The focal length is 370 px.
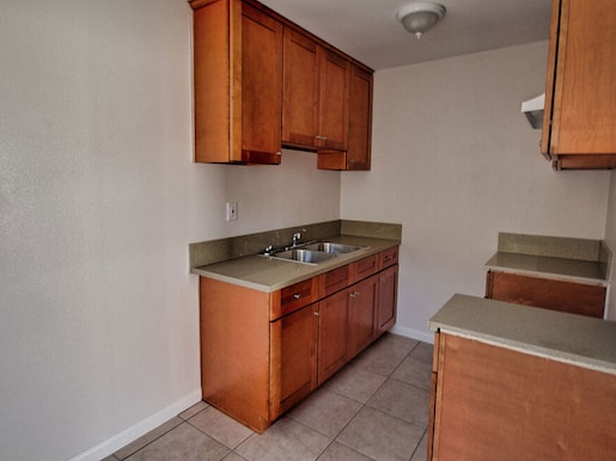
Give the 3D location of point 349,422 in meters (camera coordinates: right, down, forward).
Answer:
(0.24, 1.12, 2.21)

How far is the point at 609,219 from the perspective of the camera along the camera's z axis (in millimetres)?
2323

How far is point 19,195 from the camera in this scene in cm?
150

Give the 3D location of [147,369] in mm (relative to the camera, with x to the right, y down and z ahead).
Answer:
(-875, 760, 2057)

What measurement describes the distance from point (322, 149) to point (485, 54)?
1412mm

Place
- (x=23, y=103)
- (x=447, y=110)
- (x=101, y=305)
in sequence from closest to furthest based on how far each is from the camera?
(x=23, y=103) < (x=101, y=305) < (x=447, y=110)

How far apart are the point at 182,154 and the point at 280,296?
3.21 feet

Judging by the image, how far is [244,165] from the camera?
2.46 metres

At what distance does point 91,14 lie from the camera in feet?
5.49

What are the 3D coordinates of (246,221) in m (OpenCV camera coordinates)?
(-0.42, -0.06, 2.58)

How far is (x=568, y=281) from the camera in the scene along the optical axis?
217cm

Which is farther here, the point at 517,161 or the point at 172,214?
the point at 517,161

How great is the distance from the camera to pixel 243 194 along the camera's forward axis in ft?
8.28

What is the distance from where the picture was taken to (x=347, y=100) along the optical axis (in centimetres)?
297

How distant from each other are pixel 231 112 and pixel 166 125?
374 millimetres

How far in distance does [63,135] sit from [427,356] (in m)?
2.85

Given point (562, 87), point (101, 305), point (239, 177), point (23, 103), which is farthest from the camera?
point (239, 177)

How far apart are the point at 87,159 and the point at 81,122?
0.16 meters

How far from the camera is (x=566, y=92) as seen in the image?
1.17m

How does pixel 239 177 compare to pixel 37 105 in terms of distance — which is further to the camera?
pixel 239 177

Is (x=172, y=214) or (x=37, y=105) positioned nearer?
(x=37, y=105)

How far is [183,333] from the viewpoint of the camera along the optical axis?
2.24 metres

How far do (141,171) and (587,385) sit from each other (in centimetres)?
205
